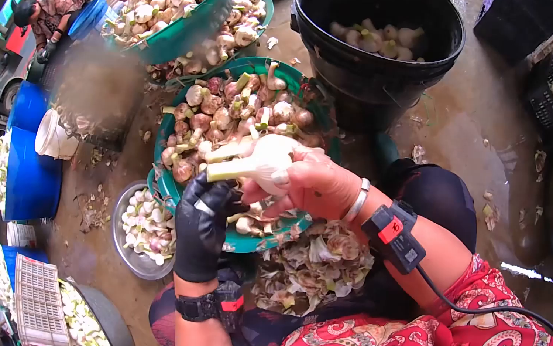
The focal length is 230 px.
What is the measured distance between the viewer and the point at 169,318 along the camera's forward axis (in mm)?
278

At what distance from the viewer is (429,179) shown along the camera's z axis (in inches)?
10.50

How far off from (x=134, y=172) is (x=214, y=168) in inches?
34.13

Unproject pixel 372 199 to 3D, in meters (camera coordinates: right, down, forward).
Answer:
(0.105, 0.028, 0.233)

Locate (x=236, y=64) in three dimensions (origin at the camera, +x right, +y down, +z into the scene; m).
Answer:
(-0.125, -0.330, 0.632)

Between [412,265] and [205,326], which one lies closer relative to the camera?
[412,265]

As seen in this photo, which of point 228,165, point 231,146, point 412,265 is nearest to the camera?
point 412,265

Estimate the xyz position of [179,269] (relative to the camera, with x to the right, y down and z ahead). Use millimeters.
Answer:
(-126, 121, 252)

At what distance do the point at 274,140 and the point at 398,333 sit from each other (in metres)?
0.25

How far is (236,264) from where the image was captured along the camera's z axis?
58.5 cm

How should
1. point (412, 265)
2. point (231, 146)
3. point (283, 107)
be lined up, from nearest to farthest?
point (412, 265) → point (231, 146) → point (283, 107)

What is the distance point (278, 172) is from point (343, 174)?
0.07 m

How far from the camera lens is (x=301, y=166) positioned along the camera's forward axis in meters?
0.21

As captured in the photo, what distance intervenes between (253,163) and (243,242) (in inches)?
15.47

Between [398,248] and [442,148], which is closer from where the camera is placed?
[398,248]

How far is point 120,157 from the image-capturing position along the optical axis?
87.6 cm

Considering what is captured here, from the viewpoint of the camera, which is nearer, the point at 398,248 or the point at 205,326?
the point at 398,248

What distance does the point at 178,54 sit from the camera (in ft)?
2.08

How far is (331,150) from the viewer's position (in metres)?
0.55

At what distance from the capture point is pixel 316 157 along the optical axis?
24.9 centimetres

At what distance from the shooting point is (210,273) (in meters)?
0.27

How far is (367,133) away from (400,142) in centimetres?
13.4

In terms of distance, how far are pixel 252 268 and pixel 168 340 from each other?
1.411 feet
